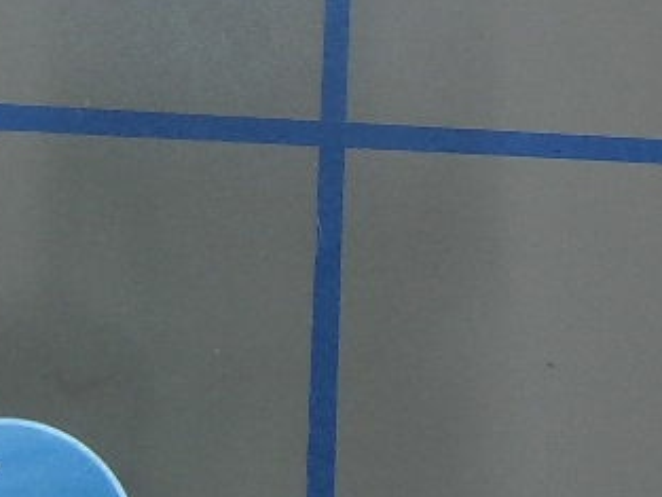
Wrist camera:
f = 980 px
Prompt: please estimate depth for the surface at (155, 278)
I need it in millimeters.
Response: 346 millimetres

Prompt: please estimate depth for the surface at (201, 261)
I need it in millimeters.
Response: 349 millimetres

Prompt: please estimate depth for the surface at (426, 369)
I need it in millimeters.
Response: 340 millimetres

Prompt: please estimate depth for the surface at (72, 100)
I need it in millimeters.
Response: 365 millimetres

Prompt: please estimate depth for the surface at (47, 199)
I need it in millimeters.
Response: 354 millimetres

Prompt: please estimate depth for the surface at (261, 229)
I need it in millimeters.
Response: 352 millimetres

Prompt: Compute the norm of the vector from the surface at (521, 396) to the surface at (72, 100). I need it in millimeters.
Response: 196 millimetres

